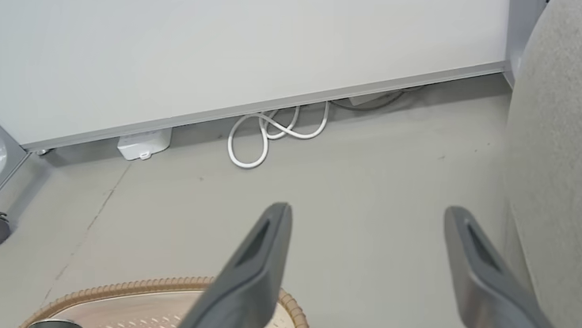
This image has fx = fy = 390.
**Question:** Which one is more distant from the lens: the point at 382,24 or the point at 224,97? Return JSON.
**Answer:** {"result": "point at 224,97"}

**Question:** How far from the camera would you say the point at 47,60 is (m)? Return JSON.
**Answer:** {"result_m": 0.711}

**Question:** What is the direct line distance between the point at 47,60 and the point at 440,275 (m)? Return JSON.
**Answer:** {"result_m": 0.695}

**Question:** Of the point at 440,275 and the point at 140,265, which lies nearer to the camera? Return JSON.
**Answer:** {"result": "point at 440,275"}

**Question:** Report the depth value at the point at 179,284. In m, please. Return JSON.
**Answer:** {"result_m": 0.369}

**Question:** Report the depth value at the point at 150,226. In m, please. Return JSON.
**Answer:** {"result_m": 0.684}

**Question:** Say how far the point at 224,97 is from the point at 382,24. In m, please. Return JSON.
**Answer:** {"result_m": 0.297}

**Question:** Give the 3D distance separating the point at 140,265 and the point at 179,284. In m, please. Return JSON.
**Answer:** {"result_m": 0.290}

